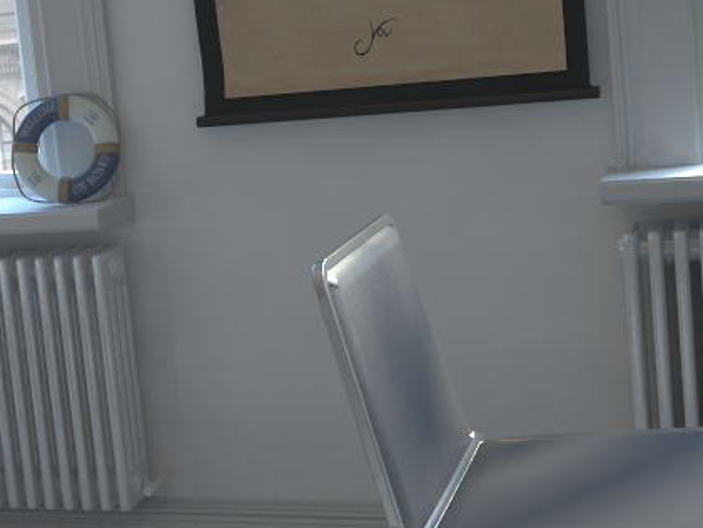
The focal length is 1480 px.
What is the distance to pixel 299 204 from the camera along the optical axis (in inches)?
118

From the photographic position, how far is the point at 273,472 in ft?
10.3

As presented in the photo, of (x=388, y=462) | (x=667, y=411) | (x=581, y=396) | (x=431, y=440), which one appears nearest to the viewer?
(x=388, y=462)

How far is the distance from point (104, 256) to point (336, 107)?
563mm

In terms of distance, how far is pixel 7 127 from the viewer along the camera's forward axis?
3.26 meters

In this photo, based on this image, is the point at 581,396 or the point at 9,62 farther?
the point at 9,62

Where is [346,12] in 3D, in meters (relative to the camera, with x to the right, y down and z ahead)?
(-0.01, -0.49, 2.86)

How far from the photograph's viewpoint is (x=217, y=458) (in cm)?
315

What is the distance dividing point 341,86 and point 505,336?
0.58m

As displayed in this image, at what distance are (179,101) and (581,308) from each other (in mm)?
899

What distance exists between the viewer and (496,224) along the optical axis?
291cm

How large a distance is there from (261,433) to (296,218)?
1.54 ft

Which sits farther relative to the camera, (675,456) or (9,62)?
(9,62)

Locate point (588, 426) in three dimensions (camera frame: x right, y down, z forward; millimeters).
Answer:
(452, 312, 2945)

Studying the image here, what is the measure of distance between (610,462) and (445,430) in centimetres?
23

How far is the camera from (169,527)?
125 inches

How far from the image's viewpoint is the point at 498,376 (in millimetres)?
2968

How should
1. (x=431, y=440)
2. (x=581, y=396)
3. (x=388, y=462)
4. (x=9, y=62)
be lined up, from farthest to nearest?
(x=9, y=62), (x=581, y=396), (x=431, y=440), (x=388, y=462)

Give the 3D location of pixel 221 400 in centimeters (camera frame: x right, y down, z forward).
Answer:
(-28, 29, 312)

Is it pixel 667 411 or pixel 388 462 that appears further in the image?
pixel 667 411

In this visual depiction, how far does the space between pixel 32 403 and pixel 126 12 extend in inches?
33.6

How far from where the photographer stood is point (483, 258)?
293 cm

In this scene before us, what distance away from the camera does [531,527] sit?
1888mm
